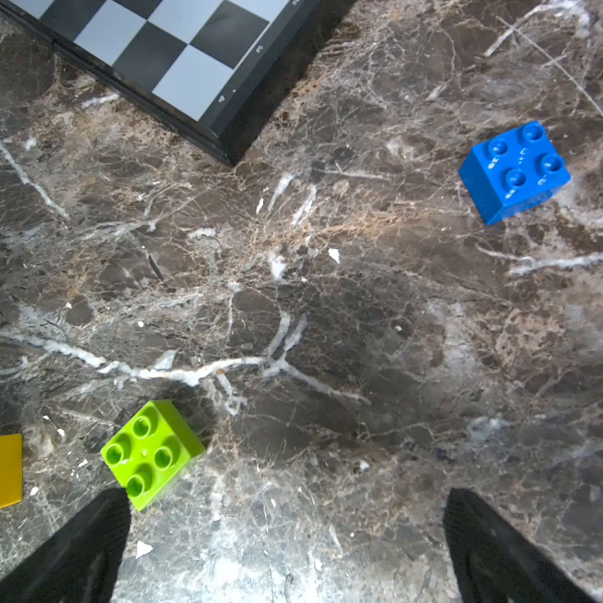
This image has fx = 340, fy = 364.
**How far should the hand move laterally to line up with the loose lime brick at (151,451) (centimetres)? Reply in plain English.**
To line the gripper up with the loose lime brick at (151,451), it needs to move 6.0 cm to the left.

**Tell me whether the jaws would still fall short of the loose lime brick at (151,451) once pushed 2 cm along their axis. Return a boolean.**
true

